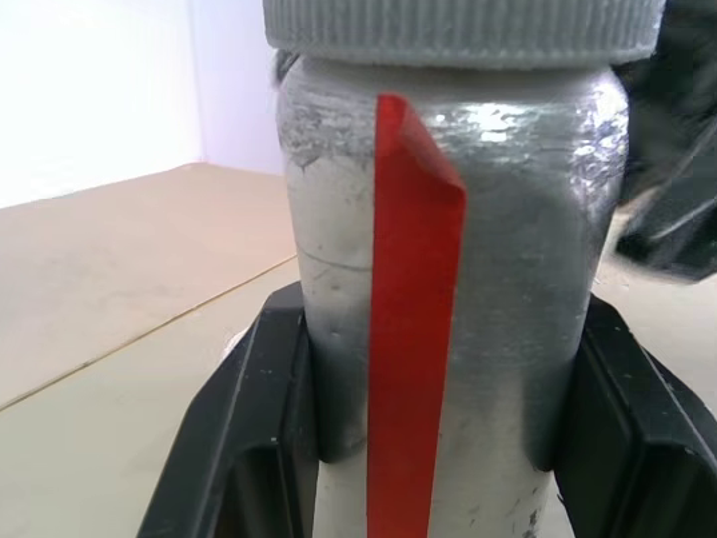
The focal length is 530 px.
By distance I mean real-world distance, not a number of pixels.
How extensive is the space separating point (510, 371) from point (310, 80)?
4.3cm

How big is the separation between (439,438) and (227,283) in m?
0.35

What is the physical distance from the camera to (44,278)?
1.334 ft

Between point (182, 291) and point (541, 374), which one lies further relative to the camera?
point (182, 291)

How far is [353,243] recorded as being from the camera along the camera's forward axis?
6.2 cm

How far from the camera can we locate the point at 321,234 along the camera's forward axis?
0.07m

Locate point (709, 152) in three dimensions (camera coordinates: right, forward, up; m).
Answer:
(0.048, 0.070, 0.016)

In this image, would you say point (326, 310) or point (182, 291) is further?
point (182, 291)

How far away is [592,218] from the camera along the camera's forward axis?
6.0cm

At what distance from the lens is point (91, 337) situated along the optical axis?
32.2 centimetres

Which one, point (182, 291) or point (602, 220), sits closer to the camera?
point (602, 220)

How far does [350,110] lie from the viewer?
0.06 meters

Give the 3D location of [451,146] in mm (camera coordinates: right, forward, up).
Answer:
(10, 56, 13)

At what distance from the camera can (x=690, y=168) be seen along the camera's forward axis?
0.07m

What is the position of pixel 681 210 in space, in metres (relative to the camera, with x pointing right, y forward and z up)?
(0.041, 0.064, 0.007)

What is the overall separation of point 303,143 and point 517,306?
32 millimetres

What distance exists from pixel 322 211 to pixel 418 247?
0.042 ft

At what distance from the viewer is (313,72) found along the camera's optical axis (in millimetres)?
62

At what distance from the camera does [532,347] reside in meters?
0.06
